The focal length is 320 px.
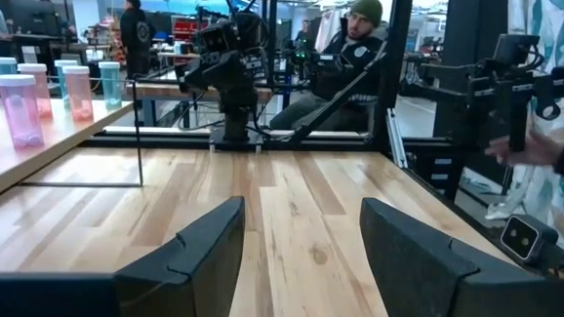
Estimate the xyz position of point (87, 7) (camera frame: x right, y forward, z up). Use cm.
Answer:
(-225.6, 360.6, 175.2)

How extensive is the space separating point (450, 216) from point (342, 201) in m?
0.17

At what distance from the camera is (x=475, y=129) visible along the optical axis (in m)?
0.82

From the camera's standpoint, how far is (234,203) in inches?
3.90

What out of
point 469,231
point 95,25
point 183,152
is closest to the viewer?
point 469,231

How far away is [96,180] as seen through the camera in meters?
0.56

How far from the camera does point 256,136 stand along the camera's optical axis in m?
0.78

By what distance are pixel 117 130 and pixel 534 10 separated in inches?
99.49

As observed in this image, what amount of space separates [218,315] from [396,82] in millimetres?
763

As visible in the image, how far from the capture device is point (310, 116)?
792mm

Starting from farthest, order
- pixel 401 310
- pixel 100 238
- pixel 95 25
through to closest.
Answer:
1. pixel 95 25
2. pixel 100 238
3. pixel 401 310

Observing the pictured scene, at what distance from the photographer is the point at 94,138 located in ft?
2.38

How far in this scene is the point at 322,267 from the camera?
37.8 centimetres

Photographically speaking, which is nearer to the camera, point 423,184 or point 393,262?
point 393,262

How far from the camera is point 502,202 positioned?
8.249 feet

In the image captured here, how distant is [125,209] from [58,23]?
13.480 feet

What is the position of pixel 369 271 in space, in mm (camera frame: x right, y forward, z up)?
(104, 375, -135)

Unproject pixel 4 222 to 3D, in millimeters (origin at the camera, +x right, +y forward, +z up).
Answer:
(-376, 422, -87)

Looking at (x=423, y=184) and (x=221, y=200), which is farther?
(x=423, y=184)

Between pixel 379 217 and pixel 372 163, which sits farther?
pixel 372 163

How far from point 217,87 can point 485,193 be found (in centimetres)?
281.4

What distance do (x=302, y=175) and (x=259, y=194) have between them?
0.410 ft

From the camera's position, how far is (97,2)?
3608mm
